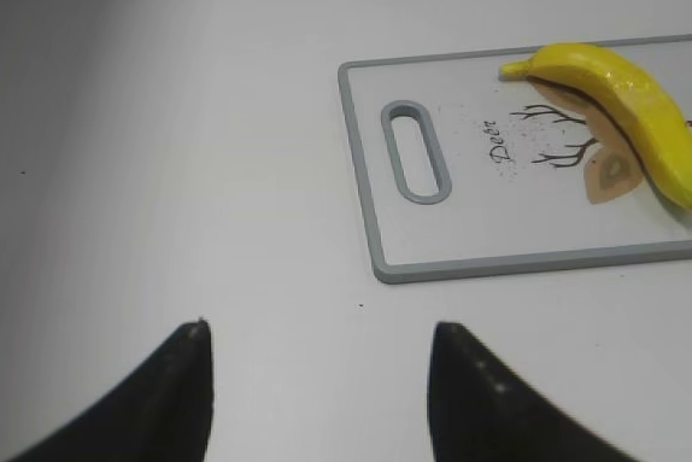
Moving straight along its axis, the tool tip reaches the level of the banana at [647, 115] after 32.7 centimetres.
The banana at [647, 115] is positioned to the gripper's right.
